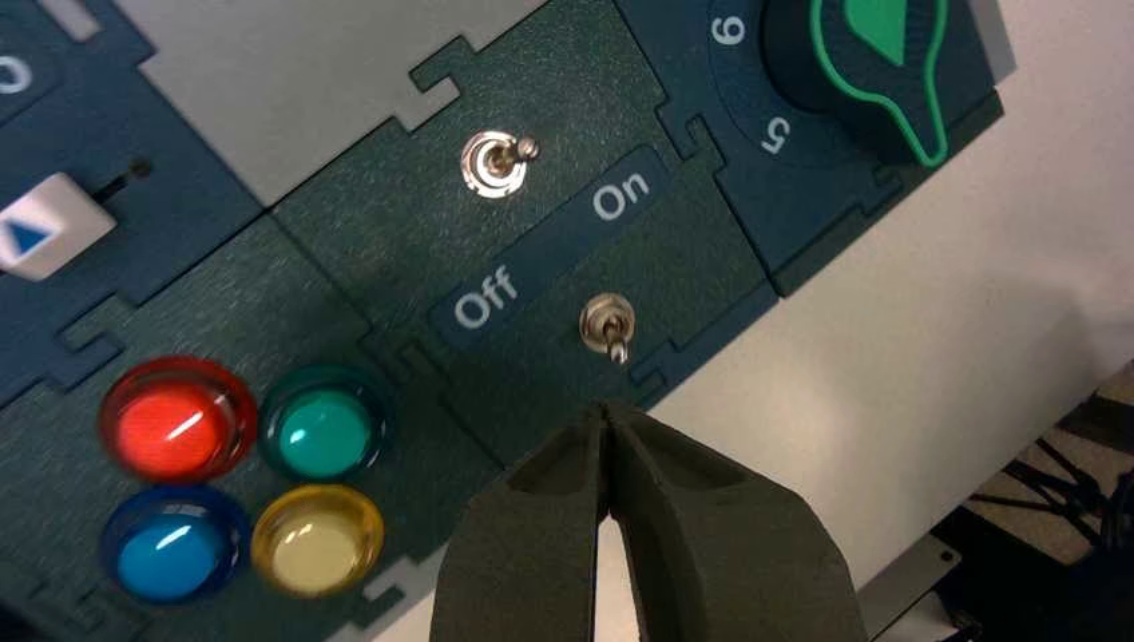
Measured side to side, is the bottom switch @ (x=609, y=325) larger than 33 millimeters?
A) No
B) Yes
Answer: A) No
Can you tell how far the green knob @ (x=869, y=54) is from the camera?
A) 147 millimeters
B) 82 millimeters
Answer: A) 147 millimeters
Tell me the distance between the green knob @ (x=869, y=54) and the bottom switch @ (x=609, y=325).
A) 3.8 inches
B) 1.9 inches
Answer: A) 3.8 inches
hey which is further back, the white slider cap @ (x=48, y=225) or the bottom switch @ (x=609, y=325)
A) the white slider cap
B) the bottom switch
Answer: B) the bottom switch
